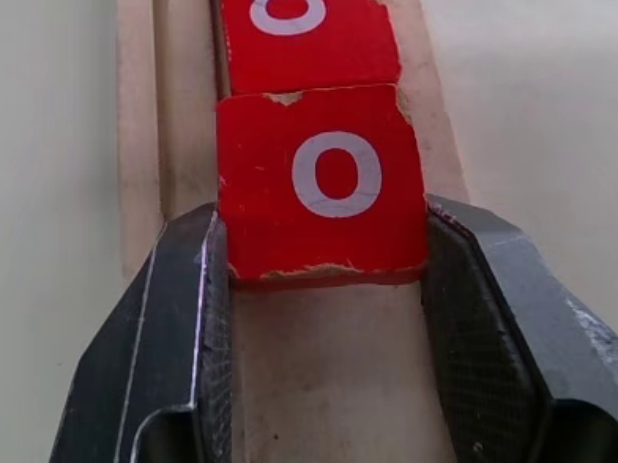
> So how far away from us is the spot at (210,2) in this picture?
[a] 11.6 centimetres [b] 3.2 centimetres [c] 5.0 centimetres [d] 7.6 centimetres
a
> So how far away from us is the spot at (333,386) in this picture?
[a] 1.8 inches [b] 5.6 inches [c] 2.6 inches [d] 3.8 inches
d
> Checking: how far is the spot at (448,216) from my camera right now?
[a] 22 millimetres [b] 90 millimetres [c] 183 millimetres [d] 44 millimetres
b
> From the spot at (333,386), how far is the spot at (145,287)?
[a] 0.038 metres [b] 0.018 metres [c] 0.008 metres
a
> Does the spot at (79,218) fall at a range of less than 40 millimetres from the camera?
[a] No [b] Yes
a
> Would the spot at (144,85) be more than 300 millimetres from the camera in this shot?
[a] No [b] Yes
a
